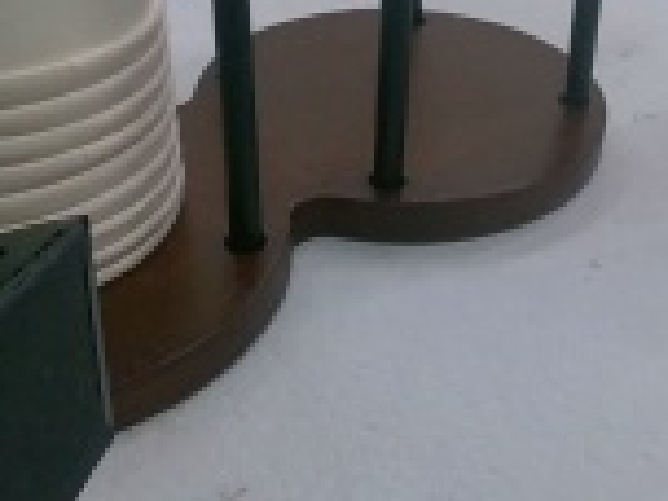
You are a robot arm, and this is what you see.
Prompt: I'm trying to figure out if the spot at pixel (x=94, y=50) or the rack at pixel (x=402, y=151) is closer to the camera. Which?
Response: spot at pixel (x=94, y=50)

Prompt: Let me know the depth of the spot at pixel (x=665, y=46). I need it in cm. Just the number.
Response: 30.1

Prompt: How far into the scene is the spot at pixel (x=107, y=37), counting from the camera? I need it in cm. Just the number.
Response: 16.6

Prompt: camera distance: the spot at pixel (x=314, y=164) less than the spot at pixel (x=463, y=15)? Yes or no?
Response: Yes

